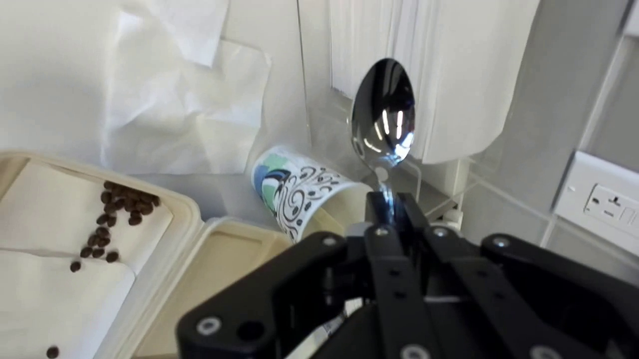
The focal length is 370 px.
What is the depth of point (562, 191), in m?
0.352
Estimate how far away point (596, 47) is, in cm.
29.8
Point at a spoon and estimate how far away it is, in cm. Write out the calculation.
Position in the image: (383, 110)
Opposite edges: (351, 140), (413, 140)
Apparent size = 413 - 351 = 62 px
Physical size: about 3.1 cm
Depth = focal length * physical size / apparent size = 370 * 3.1 / 62 = 18.5 cm
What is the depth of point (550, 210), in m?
0.368
